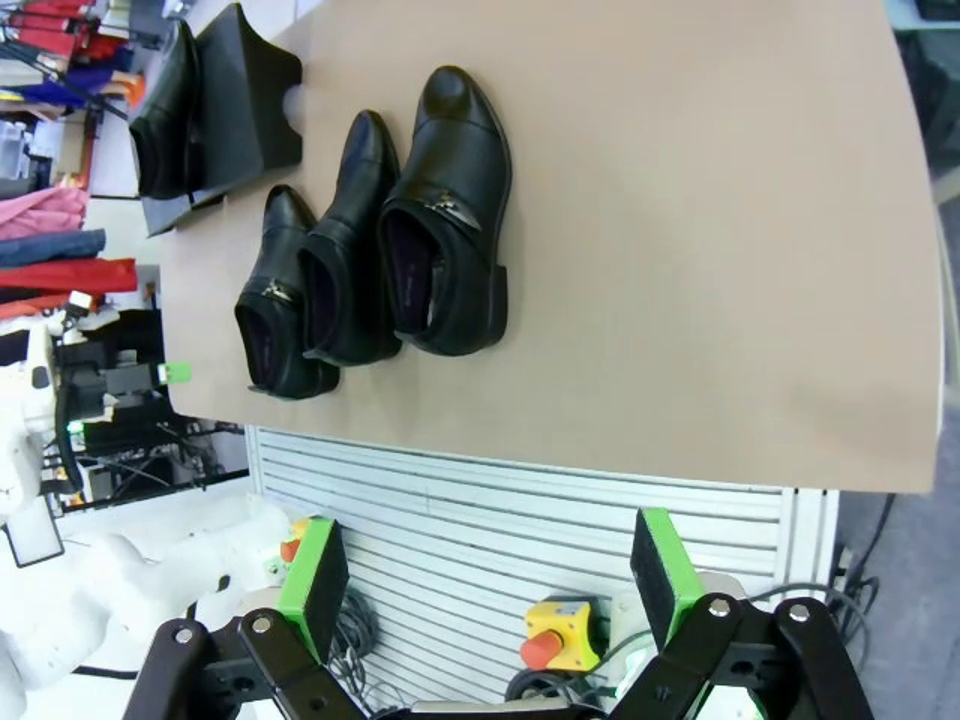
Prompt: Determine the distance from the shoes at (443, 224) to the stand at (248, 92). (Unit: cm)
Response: About 38.4 centimetres, straight-line.

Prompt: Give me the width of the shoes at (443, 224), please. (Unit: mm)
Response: Best guess: 102 millimetres.

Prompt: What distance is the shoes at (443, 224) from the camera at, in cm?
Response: That's 41.2 centimetres.

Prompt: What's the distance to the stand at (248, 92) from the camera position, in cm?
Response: I'd estimate 57.4 centimetres.

